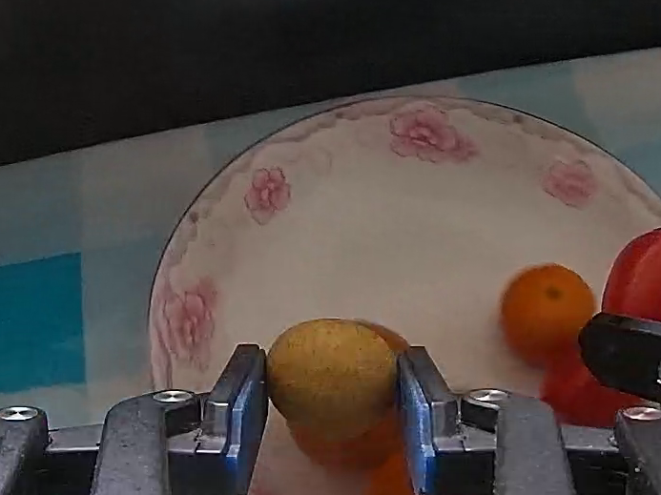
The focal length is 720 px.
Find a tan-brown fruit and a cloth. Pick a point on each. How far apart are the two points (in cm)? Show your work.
Tan-brown fruit: at (332, 372), depth ~ 13.9 cm
Cloth: at (4, 286), depth ~ 25.3 cm
Gap in the image plane ~ 12.8 cm
Depth gap = 25.3 - 13.9 = 11.4 cm
Distance = sqrt(gap in the image plane**2 + depth gap**2) = sqrt(12.8**2 + 11.4**2) = 17.1 cm
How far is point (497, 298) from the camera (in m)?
0.246
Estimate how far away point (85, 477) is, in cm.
9.5
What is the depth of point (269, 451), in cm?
20.5
